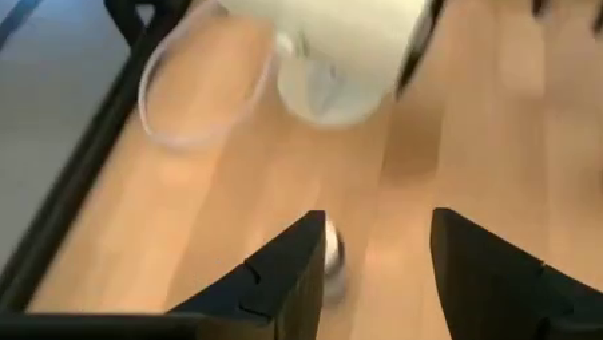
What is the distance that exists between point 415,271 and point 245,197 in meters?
0.152

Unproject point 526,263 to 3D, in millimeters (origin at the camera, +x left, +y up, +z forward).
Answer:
(-39, -16, 72)

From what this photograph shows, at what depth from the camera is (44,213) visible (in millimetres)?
377

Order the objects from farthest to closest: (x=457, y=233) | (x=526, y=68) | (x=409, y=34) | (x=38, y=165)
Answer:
(x=38, y=165) > (x=526, y=68) > (x=409, y=34) > (x=457, y=233)

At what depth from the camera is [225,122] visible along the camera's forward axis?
0.414 metres

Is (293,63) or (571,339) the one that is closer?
(571,339)

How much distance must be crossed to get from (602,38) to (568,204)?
0.661ft

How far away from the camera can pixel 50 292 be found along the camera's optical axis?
0.356 m

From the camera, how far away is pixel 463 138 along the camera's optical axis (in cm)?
37.7

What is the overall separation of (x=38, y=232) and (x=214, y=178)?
0.145 meters

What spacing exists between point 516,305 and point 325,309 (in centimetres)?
3.2

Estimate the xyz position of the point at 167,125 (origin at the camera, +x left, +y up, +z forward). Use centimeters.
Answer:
(12.4, 4.2, 41.9)

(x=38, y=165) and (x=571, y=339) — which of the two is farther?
(x=38, y=165)

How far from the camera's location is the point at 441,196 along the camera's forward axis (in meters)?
0.354

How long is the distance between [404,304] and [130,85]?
0.322 meters

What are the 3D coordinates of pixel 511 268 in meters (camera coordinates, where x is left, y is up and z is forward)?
(-0.036, -0.017, 0.071)

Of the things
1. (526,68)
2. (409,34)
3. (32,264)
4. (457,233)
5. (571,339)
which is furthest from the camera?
(526,68)

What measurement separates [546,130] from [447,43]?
0.133 metres

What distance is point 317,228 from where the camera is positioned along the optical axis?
9.2 centimetres

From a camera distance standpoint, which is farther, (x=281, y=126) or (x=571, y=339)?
(x=281, y=126)

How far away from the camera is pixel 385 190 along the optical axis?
362 mm

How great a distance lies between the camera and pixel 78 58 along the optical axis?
1693 millimetres

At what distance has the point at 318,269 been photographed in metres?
0.073
